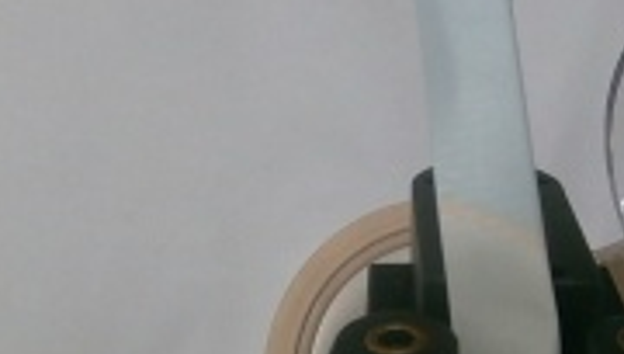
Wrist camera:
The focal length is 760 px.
Estimate how far the surface at 275,289 lies from the surface at 188,119 in the physical scene. I need it in metres.
=> 0.069 m
Measure the surface at 195,279 to the surface at 296,147, straight line. I need it in metres.
=> 0.058 m
How far is the surface at 306,147 from me, looking through this camera? I need it in metres.
=> 0.274 m
Depth estimate for the surface at 296,147, please. I need it in metres.
=> 0.274 m
Estimate, in the real 3D scene, the distance from the surface at 587,5 to the surface at 306,147. I need it in metres.
=> 0.123 m
